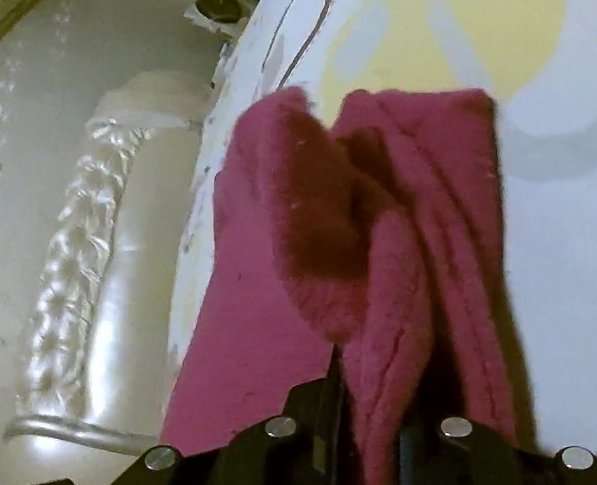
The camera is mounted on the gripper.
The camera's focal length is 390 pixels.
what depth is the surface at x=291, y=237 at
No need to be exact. 5 in
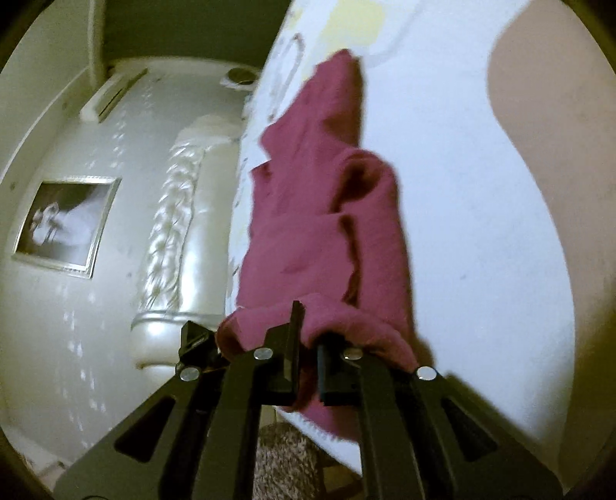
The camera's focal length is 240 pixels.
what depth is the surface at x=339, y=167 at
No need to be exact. 5 in
